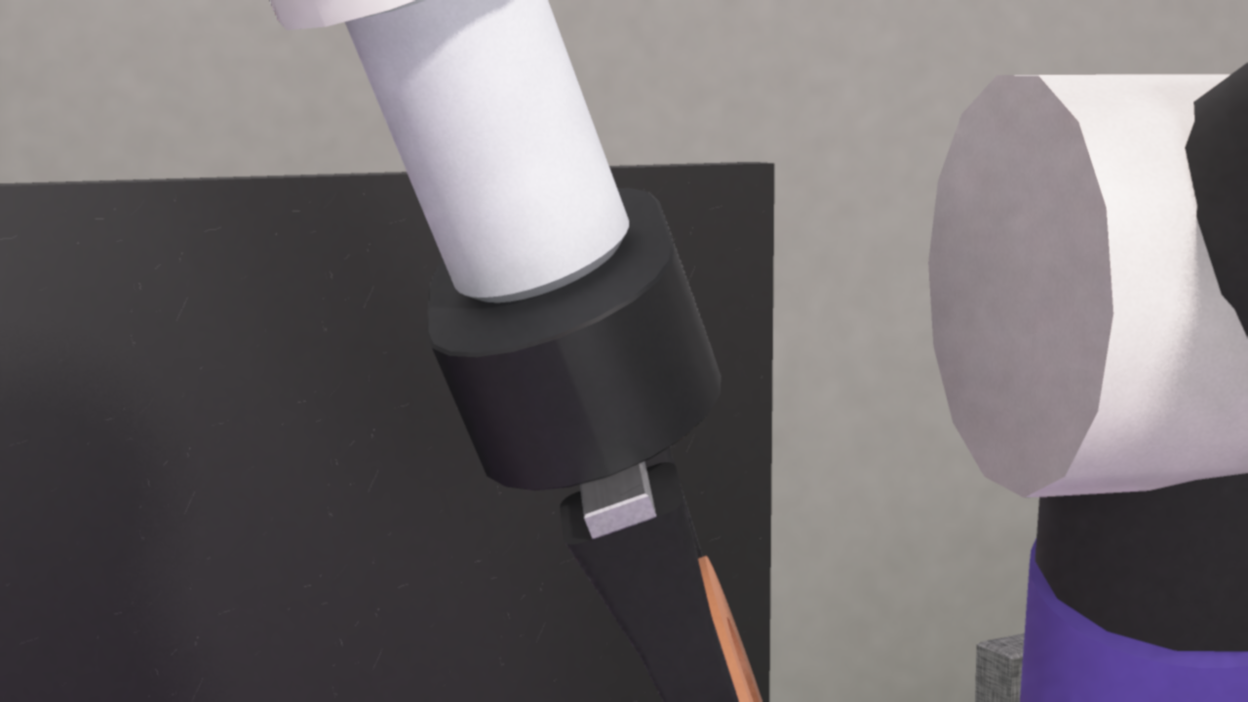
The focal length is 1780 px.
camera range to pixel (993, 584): 3.567 metres
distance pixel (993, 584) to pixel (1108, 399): 3.346 metres
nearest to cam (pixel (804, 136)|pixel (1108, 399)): pixel (1108, 399)
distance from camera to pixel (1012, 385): 0.351 metres
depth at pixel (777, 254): 3.297 metres
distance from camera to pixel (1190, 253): 0.314 metres
